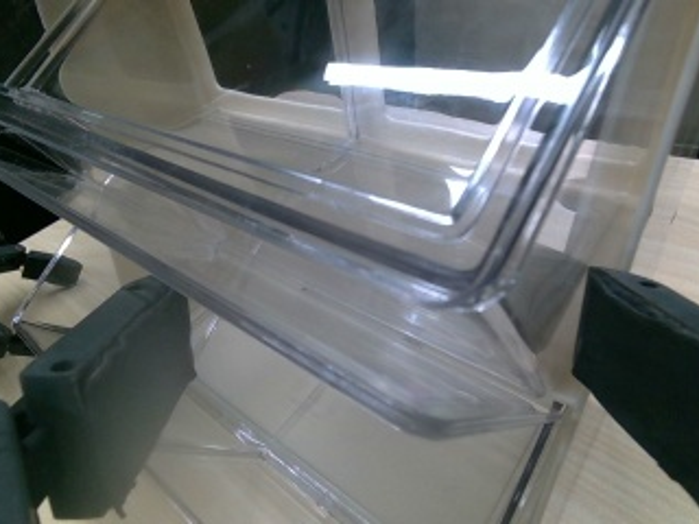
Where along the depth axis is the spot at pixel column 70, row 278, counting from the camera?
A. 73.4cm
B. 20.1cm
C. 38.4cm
C
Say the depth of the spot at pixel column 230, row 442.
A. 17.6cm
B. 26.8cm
B
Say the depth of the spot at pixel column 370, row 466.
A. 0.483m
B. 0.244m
B
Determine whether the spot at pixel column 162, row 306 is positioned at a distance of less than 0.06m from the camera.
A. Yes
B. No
B
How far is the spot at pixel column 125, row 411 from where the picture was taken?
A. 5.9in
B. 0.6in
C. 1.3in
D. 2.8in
D
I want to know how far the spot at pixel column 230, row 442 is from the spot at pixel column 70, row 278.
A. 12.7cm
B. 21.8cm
B
